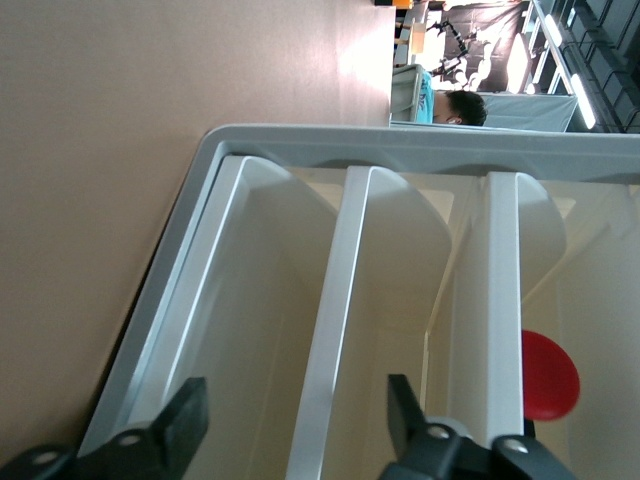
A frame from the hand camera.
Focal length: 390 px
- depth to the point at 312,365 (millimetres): 149
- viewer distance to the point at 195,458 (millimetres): 178
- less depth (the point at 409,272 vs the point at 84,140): point at 84,140
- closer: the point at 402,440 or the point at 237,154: point at 402,440
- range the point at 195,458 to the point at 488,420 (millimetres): 131
